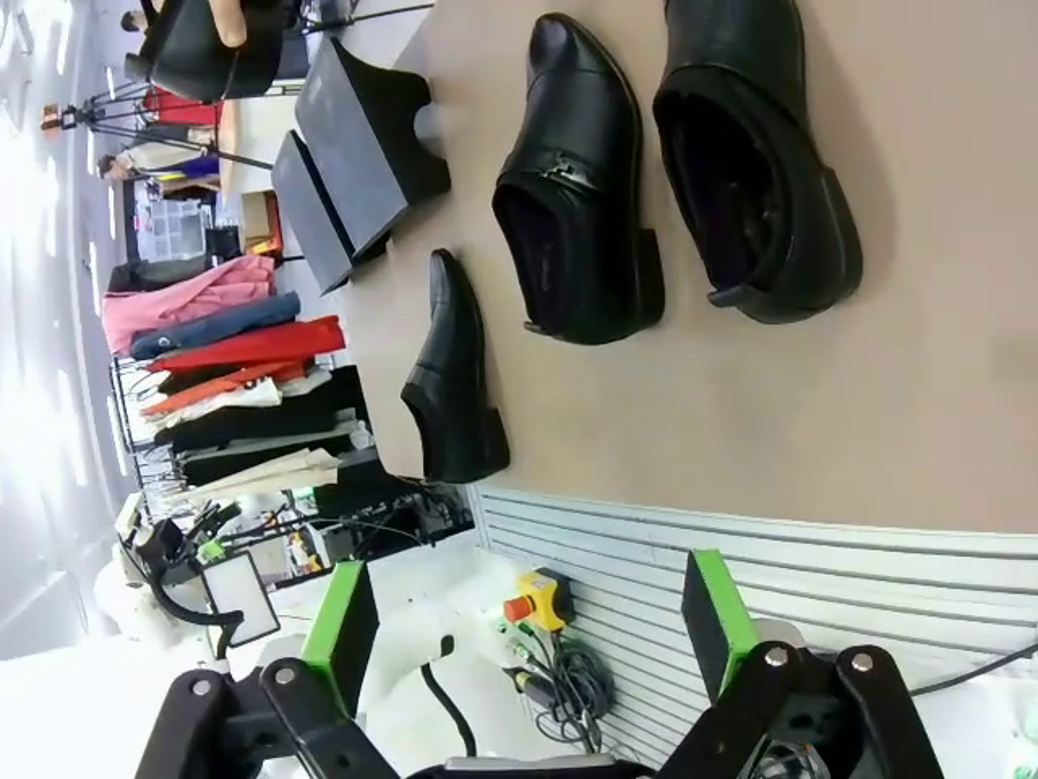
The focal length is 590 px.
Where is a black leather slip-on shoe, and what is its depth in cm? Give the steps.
Position in the image: (445, 390)
Edges: (411, 375), (484, 359)
Size in pixels = sqrt((484 - 411)**2 + (375 - 359)**2) = 75 px
Real size ~ 8.5 cm
Distance = focal length * real size / size in pixels = 590 * 8.5 / 75 = 66.9 cm
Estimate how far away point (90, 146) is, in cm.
489.0
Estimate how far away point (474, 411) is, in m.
0.660
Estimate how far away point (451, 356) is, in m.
0.647
